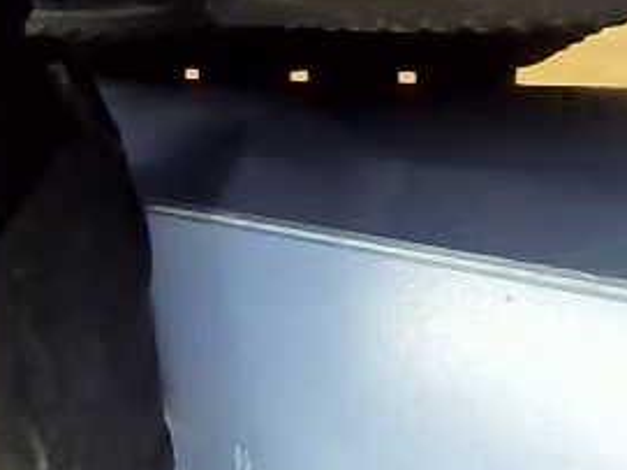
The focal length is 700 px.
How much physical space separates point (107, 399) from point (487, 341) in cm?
3.7

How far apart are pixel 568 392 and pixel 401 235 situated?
0.069 ft

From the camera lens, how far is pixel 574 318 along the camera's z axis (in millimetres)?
65

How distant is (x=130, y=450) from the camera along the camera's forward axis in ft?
0.233

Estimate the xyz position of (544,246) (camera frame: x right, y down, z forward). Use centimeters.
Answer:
(2.1, 0.1, 6.8)

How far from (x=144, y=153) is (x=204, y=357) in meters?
0.025

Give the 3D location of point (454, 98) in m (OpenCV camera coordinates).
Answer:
(0.018, -0.018, 0.094)

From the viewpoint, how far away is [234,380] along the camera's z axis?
0.261ft

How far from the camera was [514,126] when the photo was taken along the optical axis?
0.088 m

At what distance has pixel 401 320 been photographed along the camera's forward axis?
0.071 m

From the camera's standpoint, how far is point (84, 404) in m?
0.062

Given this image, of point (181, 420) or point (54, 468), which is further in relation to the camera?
point (181, 420)

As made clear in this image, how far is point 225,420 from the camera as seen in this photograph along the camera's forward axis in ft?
0.269

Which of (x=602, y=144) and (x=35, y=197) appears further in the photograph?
(x=602, y=144)

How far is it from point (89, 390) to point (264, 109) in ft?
0.148

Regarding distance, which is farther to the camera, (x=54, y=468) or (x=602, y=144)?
(x=602, y=144)

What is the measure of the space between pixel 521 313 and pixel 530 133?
2.8 centimetres

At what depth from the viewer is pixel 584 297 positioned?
6.5 centimetres

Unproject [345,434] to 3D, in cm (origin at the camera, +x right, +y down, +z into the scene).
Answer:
(0.4, 2.2, 7.8)

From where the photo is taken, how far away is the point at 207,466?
8.6 centimetres

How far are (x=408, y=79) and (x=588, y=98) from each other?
23 mm
